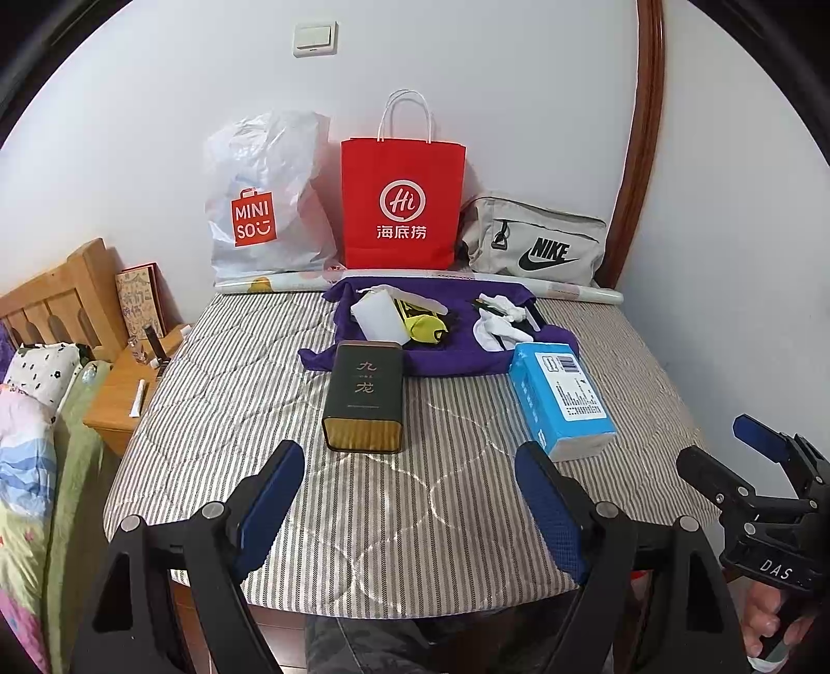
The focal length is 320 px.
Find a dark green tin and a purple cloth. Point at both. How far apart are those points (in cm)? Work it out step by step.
Dark green tin: pixel (363, 396), depth ≈ 31.8 cm
Purple cloth: pixel (451, 357), depth ≈ 41.5 cm
Gap in the image plane ≈ 10.8 cm
Depth gap = 41.5 - 31.8 = 9.7 cm
Total distance = √(gap in the image plane² + depth gap²) = √(10.8² + 9.7²) = 14.5 cm
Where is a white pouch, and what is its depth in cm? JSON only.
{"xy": [375, 316], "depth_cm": 42.9}
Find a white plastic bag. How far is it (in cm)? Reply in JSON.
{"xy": [263, 201], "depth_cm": 46.1}
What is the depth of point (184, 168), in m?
0.500
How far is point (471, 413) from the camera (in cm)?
39.4
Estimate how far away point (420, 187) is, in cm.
53.0
